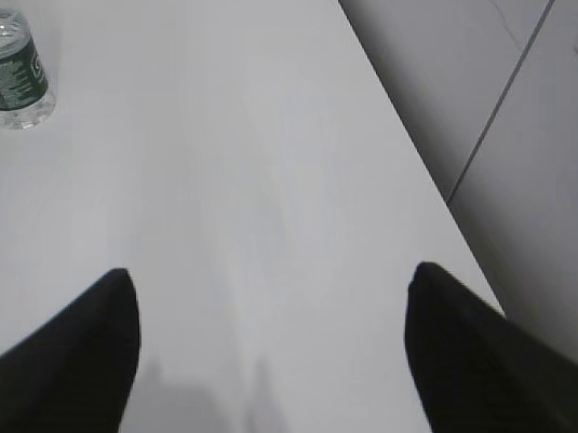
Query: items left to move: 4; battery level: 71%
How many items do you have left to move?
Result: 4 items
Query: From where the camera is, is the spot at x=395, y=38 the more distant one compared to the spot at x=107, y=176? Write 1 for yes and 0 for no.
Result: 1
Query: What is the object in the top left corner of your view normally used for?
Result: holding a drink
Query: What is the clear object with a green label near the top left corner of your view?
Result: a plastic bottle
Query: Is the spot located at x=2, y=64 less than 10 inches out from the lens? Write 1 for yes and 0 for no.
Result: 0
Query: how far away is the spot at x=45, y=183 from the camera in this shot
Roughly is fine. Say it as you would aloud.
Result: Seventeen inches
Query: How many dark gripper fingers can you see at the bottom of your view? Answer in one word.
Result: Two
